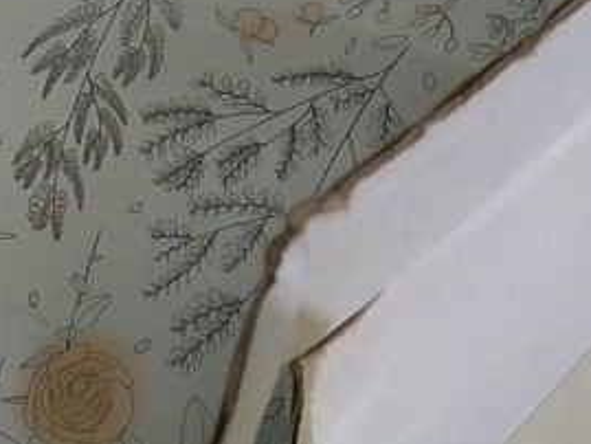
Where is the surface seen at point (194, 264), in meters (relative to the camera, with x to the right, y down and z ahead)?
(-0.027, 0.012, 0.228)

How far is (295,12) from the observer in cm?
26.3

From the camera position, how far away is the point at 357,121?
0.254 metres

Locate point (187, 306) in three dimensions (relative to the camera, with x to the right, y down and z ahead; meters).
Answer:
(-0.028, 0.022, 0.223)

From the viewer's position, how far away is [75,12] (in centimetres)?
24.7

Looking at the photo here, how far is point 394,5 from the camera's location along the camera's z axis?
0.890ft

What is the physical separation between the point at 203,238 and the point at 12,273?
0.165 feet

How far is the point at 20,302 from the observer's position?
21.5 cm

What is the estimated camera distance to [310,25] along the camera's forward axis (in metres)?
0.262

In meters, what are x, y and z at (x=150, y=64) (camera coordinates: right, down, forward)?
(-0.042, -0.045, 0.246)

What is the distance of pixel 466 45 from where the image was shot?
0.272 meters

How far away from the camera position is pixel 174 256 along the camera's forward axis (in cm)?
22.8

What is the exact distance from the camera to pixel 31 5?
24.5 cm

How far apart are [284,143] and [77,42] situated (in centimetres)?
6.5

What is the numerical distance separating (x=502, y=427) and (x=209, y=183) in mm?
101

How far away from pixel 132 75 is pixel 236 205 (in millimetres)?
48
